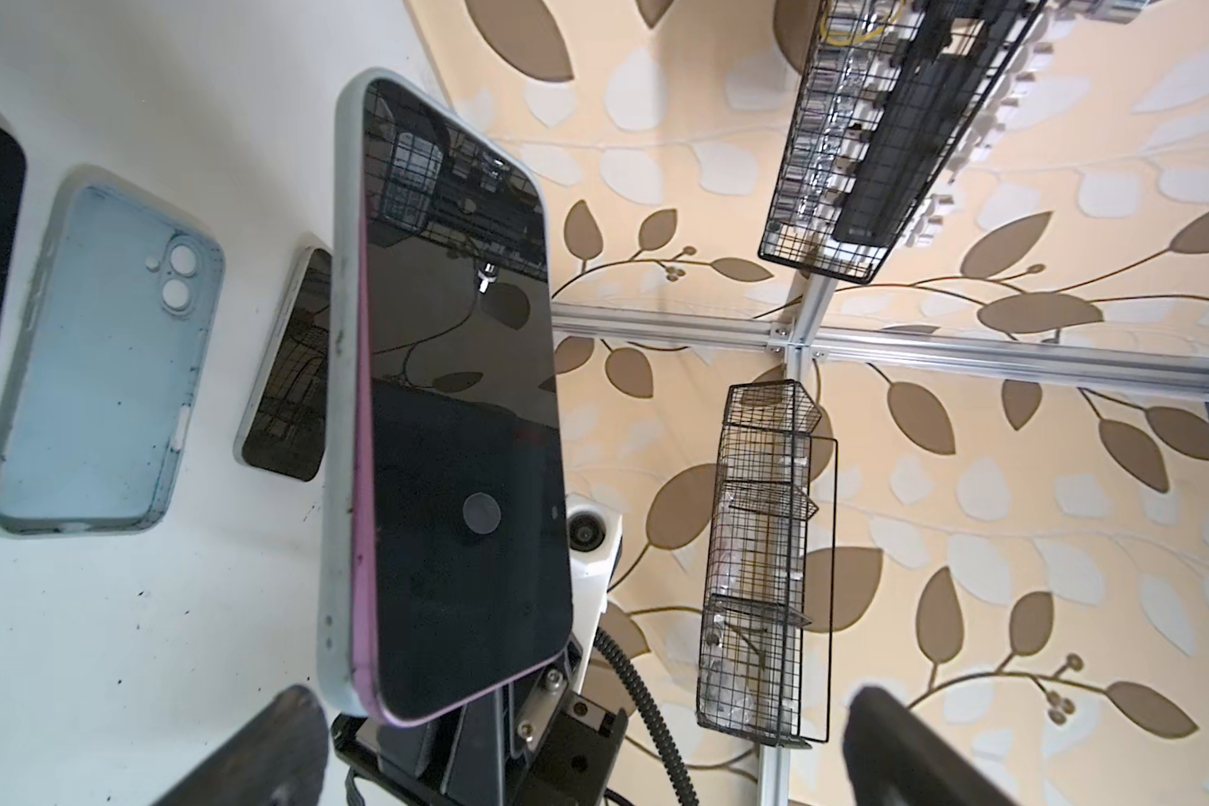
1. Which way, left or right, should the phone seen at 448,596 be dragged across the image to reach the pale blue case seen at 82,463?
left
2. The pale blue case seen at 82,463 is fixed. To meet it, should the phone go farther from the camera or closer to the camera? Reply with one of those two words.
farther
3. The phone doesn't move. Which direction in the frame, up or down, does the pale blue case seen at 82,463 have to travel to reach it?
down
